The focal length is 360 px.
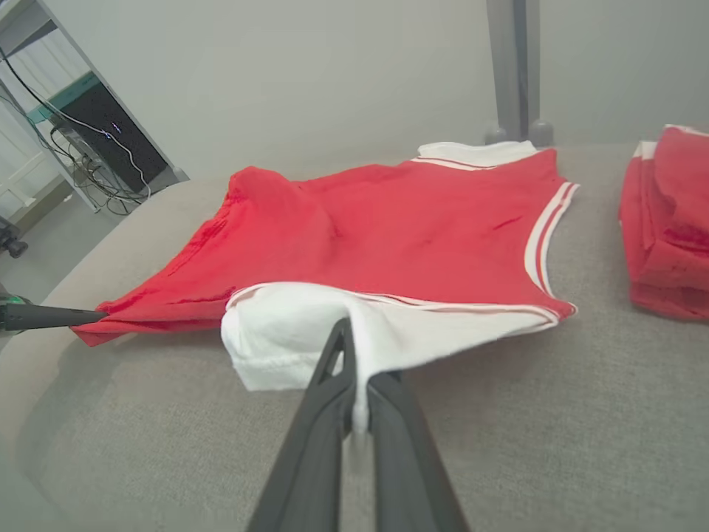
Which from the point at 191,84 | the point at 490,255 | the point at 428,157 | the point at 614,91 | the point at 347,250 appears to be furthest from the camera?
the point at 191,84

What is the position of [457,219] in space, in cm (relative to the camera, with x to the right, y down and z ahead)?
(9.2, -4.1, 32.7)

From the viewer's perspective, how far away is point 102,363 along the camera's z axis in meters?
0.388

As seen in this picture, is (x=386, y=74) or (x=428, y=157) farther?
(x=386, y=74)

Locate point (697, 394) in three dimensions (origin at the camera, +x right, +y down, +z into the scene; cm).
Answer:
(17.9, 6.7, 18.4)

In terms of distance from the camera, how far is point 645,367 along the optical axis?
0.201m

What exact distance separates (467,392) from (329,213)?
0.248m

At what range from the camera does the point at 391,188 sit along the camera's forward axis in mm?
411

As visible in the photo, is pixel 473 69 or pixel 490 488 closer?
pixel 490 488

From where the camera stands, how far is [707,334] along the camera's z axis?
19.9 cm

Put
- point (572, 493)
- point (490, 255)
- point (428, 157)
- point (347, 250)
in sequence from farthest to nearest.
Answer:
1. point (428, 157)
2. point (347, 250)
3. point (490, 255)
4. point (572, 493)

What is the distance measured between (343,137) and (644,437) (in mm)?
745

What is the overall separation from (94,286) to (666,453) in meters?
0.633

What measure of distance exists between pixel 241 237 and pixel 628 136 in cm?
62.6

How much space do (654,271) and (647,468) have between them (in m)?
0.100

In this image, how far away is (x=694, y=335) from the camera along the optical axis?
0.662ft

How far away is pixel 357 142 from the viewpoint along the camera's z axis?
0.795 metres

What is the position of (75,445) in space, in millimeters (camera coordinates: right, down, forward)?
(-266, 172, 339)

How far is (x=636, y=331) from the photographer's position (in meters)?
0.214

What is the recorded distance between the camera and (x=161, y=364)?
13.64 inches

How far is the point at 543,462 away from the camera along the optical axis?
19.0cm

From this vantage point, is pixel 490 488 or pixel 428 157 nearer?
pixel 490 488

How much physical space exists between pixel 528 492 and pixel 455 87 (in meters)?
0.618
